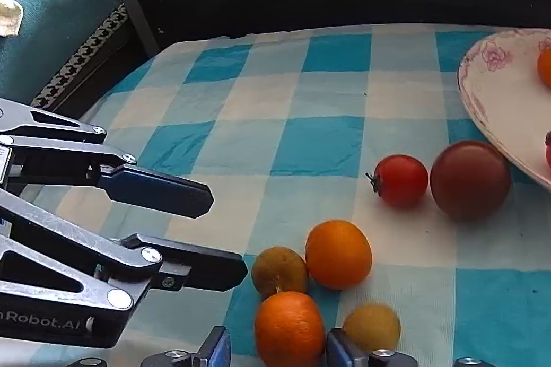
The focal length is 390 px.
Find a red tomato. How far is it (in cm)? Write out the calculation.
Position in the image: (400, 181)
Edge pixels: (380, 161), (421, 202)
Size in pixels = sqrt((421 - 380)**2 + (202 - 161)**2) = 58 px
Actual size ~ 3.1 cm
Distance from the camera = focal length * actual size / size in pixels = 390 * 3.1 / 58 = 20.8 cm
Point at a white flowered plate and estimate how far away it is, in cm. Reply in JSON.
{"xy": [490, 101], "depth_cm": 21.5}
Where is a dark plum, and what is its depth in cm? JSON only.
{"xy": [470, 180], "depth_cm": 17.0}
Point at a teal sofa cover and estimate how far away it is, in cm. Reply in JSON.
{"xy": [29, 26], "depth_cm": 31.8}
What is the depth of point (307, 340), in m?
0.138
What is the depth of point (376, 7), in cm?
31.0
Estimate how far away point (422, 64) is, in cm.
27.2
